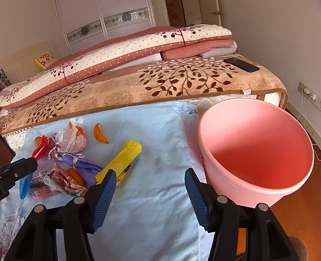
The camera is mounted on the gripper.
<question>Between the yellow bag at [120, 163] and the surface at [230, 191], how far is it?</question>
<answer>It's about 6.5 in.</answer>
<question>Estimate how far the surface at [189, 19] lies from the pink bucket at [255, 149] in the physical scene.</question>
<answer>Straight line: 140.7 in.</answer>
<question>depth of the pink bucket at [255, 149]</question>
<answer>About 12.1 in from the camera.</answer>
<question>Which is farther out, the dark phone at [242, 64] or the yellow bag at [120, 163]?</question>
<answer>My answer is the dark phone.</answer>
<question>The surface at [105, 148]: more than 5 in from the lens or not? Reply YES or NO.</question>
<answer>YES</answer>
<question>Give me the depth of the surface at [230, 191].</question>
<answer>6.6 in from the camera.</answer>
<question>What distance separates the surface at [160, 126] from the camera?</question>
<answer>Around 11.8 in.</answer>
